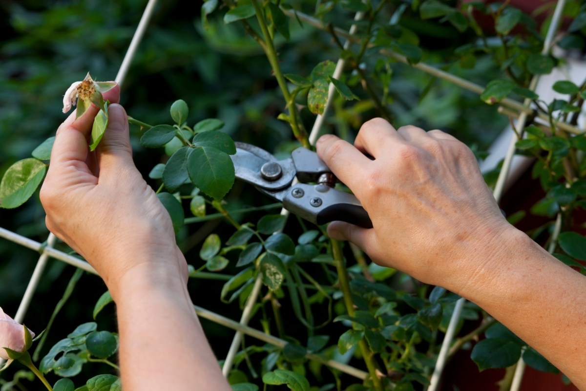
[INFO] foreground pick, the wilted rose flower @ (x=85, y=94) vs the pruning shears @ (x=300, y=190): The wilted rose flower
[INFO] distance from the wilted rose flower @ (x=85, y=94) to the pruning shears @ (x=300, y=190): 17.7 centimetres
